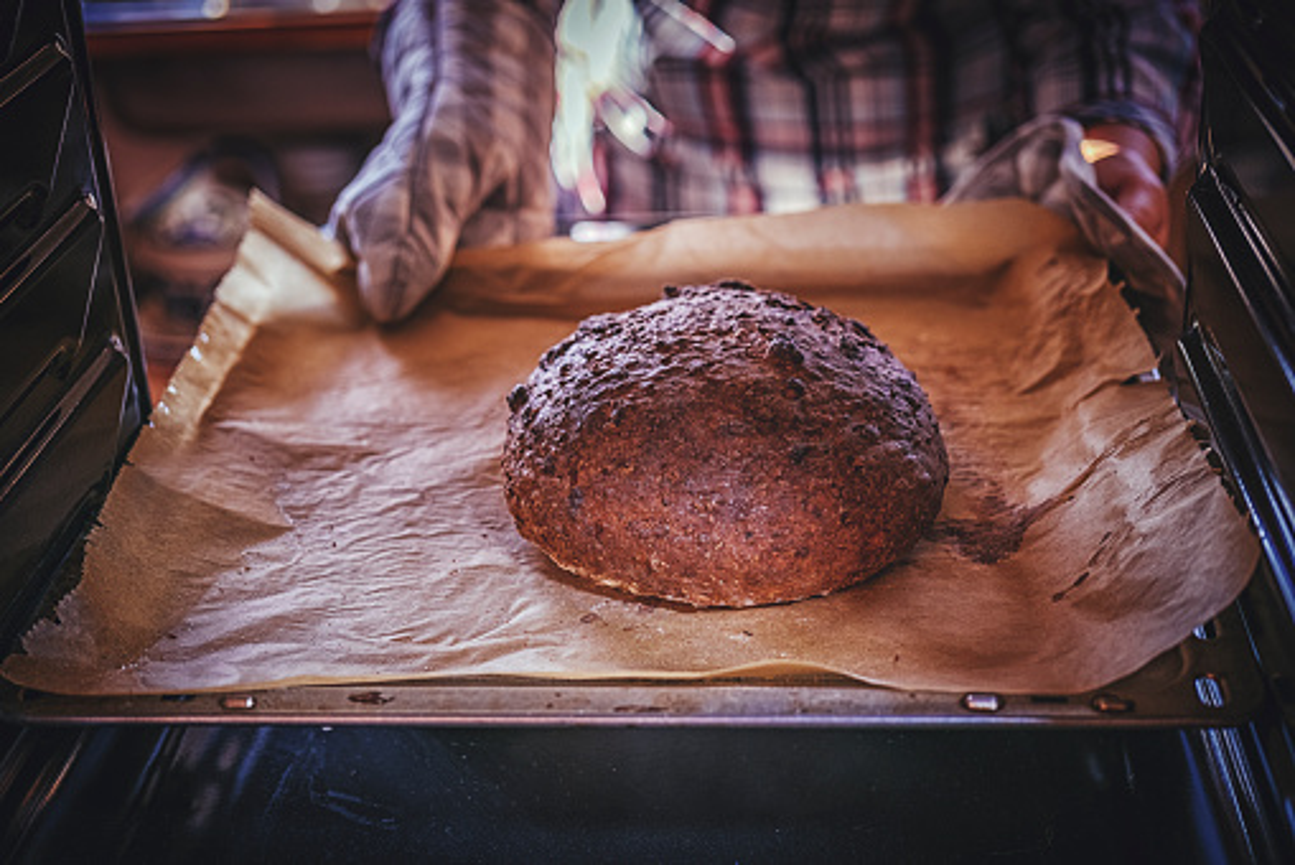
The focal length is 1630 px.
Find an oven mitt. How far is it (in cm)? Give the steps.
Position in the image: (1087, 209)
Endpoints: (1003, 141), (1181, 311)
Size in the image = sqrt((1181 - 1003)**2 + (311 - 141)**2) = 246 px
Real size ~ 13.0 cm
Distance = focal length * real size / size in the image = 1630 * 13.0 / 246 = 86.1 cm
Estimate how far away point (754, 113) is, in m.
1.13
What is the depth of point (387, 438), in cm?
82.3
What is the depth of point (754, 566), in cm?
69.4
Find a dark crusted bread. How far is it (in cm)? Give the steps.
Position in the image: (723, 451)
Endpoints: (510, 446), (947, 461)
Size in the image = sqrt((947 - 510)**2 + (461 - 446)**2) = 437 px
Real size ~ 19.2 cm
Distance = focal length * real size / size in the image = 1630 * 19.2 / 437 = 71.6 cm
